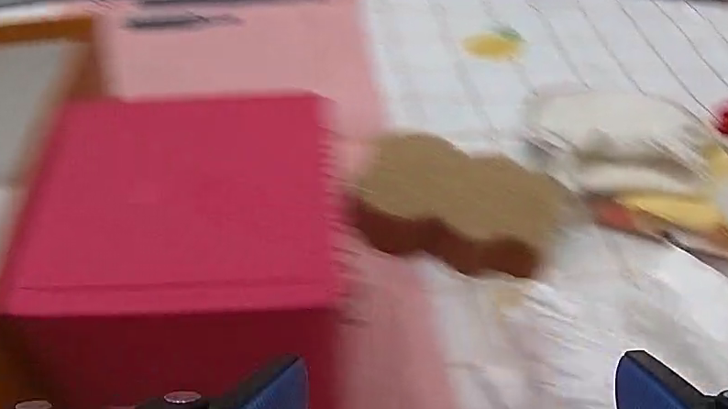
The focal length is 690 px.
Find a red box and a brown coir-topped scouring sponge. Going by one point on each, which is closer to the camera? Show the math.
Red box: pixel (170, 257), depth ~ 20.3 cm
Brown coir-topped scouring sponge: pixel (475, 212), depth ~ 36.7 cm
Compare the depths: 20.3 < 36.7
Closer: red box
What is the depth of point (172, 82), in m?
0.469
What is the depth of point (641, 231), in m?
0.410
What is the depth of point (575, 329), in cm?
28.6
